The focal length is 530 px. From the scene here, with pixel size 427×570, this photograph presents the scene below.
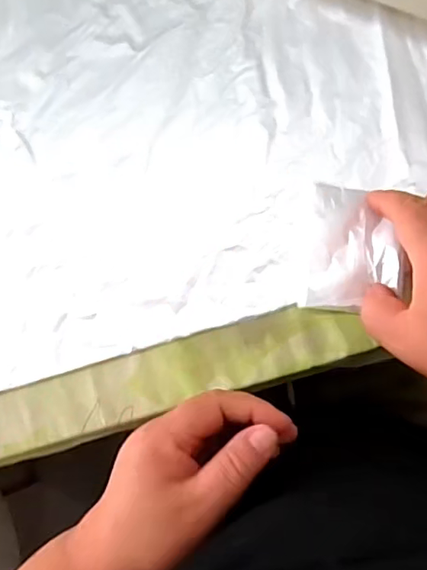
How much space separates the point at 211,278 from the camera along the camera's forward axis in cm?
36.6

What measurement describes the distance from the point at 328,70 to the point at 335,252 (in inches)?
5.30

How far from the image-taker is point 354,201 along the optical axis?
35.5cm

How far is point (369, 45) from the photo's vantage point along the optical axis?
14.96 inches

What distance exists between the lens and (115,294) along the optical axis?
37.4 cm

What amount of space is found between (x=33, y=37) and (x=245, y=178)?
0.640 ft

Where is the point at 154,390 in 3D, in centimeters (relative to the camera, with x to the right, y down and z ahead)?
(-3.9, 7.2, 35.6)

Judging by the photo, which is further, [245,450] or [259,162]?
[259,162]

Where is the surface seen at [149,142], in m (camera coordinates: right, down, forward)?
(-0.045, -0.101, 0.394)

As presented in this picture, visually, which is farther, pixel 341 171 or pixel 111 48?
pixel 111 48

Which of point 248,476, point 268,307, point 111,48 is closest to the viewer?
point 248,476

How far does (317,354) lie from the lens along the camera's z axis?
34.2 centimetres

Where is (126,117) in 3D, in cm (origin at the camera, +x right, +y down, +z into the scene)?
(-6.2, -11.9, 39.9)

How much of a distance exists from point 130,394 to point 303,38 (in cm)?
27.8

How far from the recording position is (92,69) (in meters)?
0.407

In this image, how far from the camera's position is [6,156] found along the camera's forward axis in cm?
40.4

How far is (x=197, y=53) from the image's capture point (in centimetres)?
40.1

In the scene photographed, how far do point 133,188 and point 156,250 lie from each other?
0.050m

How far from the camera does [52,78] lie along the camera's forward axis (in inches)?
16.14

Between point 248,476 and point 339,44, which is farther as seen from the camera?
point 339,44

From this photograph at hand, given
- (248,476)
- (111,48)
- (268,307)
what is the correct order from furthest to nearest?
(111,48)
(268,307)
(248,476)

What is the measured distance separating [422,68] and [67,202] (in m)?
0.266

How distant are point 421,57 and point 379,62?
0.094 feet
